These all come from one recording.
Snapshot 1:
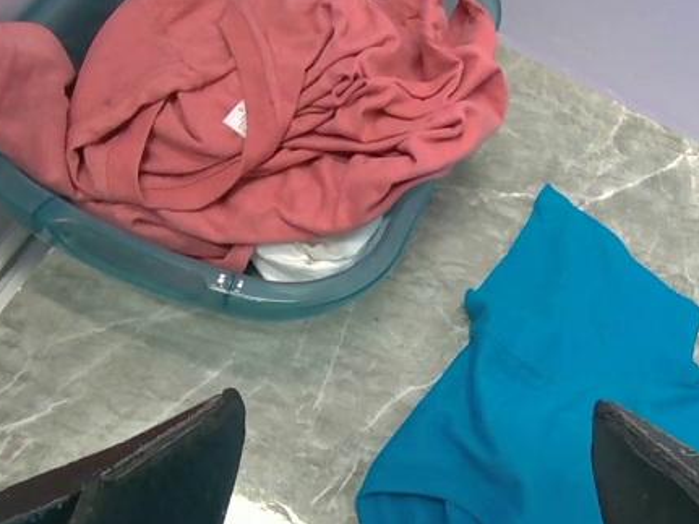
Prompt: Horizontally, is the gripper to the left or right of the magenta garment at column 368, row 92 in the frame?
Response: right

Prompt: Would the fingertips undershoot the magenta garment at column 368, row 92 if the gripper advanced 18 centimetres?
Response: yes

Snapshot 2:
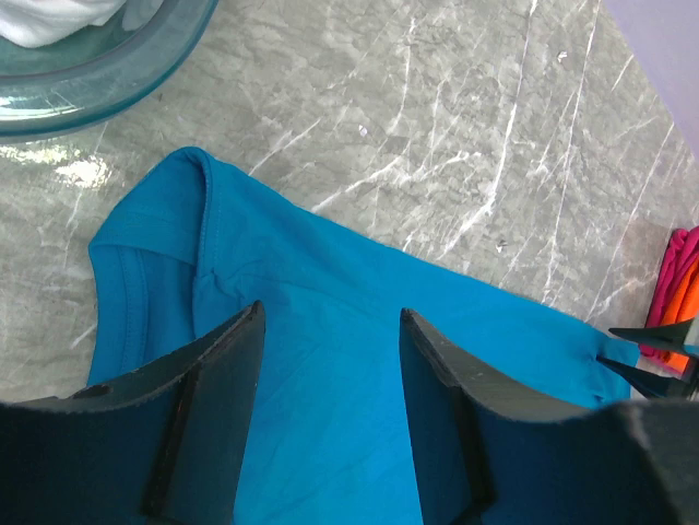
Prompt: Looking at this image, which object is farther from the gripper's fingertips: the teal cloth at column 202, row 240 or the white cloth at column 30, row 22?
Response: the white cloth

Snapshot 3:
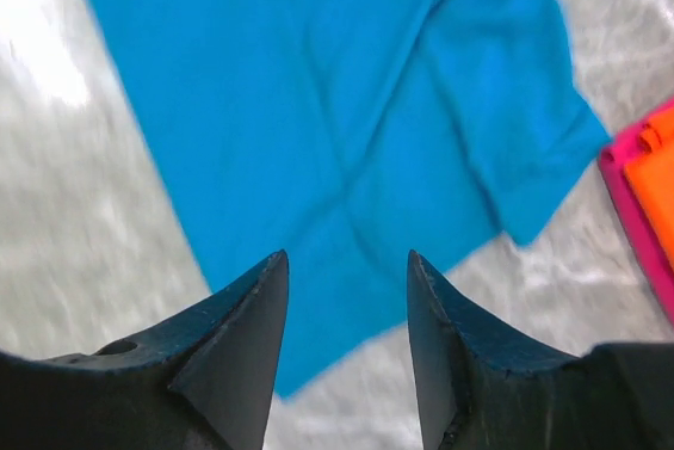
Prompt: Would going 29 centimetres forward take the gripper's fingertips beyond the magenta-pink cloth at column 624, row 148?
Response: yes

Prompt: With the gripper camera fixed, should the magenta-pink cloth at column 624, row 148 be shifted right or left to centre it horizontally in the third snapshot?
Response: left

